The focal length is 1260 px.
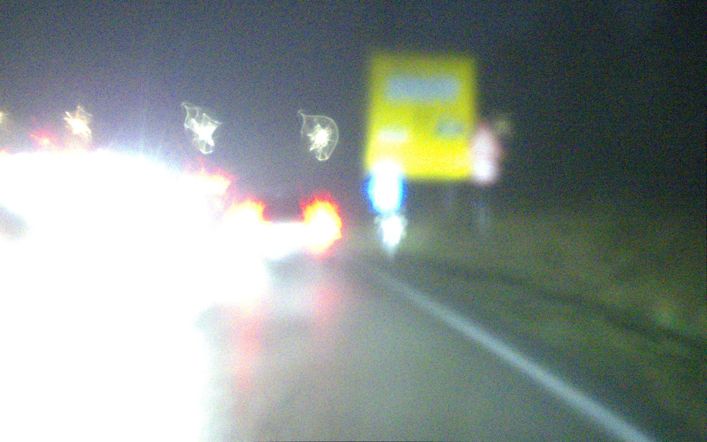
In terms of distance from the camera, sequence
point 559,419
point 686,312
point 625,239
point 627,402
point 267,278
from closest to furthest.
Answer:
1. point 559,419
2. point 627,402
3. point 686,312
4. point 267,278
5. point 625,239

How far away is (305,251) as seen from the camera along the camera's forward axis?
21.3 m

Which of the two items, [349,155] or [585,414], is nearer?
[585,414]

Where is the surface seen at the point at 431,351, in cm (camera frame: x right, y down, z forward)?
(261, 433, 4087)

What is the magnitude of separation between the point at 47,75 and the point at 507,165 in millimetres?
11547

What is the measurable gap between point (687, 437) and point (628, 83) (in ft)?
71.4

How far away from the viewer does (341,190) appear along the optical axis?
134ft

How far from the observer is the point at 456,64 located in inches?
1609

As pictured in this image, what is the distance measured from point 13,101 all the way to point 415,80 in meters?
14.7

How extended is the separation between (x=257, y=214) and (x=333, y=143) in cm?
1969

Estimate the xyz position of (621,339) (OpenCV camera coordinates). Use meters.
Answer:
(2.83, 1.27, 13.22)

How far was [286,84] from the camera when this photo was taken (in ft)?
133

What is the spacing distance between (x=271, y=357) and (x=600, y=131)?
72.4ft

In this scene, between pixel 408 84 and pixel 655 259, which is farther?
pixel 408 84

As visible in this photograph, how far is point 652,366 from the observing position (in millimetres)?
11375

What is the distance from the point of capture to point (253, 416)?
8.62m

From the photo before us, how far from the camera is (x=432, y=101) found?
40.8 meters

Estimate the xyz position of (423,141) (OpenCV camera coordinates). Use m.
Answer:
(2.34, -2.40, 40.83)

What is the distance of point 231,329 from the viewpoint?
14.0m

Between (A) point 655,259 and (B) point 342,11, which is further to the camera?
(B) point 342,11

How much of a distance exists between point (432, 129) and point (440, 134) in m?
0.31

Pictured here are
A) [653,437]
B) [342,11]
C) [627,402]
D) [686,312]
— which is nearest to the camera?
[653,437]

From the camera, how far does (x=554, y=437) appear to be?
7961mm
